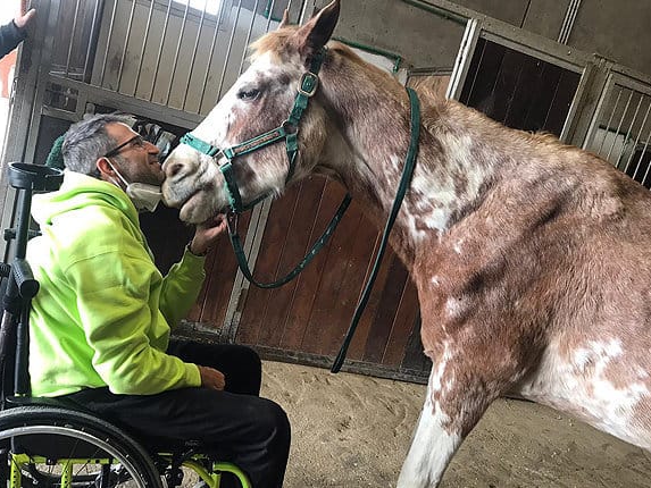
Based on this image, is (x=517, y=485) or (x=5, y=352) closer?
(x=5, y=352)

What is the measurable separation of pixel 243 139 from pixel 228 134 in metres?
0.05

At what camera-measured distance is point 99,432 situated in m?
1.08

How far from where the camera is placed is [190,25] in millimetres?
4304

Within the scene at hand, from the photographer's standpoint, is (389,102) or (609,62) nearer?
(389,102)

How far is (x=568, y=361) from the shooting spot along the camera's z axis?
138 centimetres

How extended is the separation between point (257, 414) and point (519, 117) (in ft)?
8.27

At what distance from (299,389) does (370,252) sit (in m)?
0.92

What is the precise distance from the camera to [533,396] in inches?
58.9

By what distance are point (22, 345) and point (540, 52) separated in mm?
2865

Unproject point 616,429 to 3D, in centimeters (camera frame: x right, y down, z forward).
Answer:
(81, 52, 141)

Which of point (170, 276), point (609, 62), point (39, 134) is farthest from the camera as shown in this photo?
point (609, 62)

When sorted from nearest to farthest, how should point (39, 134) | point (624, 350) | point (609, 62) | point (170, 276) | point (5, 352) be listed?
point (5, 352)
point (624, 350)
point (170, 276)
point (39, 134)
point (609, 62)

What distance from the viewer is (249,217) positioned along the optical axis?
9.22 ft

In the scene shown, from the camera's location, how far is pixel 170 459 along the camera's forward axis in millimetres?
1266

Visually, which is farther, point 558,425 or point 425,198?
point 558,425

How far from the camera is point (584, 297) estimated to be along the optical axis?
1.35 meters

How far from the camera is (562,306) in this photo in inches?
53.9

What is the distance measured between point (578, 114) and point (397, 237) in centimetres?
209

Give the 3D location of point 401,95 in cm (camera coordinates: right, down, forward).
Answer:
(23, -45, 151)

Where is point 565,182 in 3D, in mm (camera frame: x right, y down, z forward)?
(672, -174, 1408)

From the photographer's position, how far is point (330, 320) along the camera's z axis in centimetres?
309

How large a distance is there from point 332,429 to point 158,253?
4.24 feet
